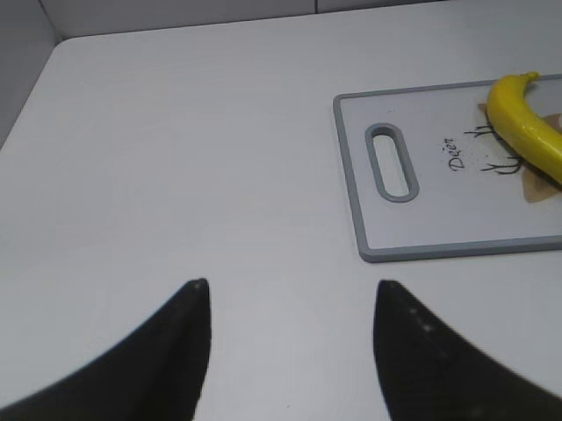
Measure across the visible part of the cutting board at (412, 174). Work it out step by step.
Actual span ≈ 17.4 cm
Opposite edges: (346, 181), (525, 164)
Apparent span = √((525 − 346)² + (181 − 164)²) = 180 px
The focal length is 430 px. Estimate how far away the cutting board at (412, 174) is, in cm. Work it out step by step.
Depth = focal length × actual span / apparent span = 430 × 17.4 / 180 = 41.6 cm
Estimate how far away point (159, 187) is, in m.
0.45
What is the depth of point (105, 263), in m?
0.40
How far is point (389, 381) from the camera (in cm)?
10.4
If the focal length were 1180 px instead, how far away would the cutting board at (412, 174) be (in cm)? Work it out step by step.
Depth = focal length × actual span / apparent span = 1180 × 17.4 / 180 = 114.1 cm
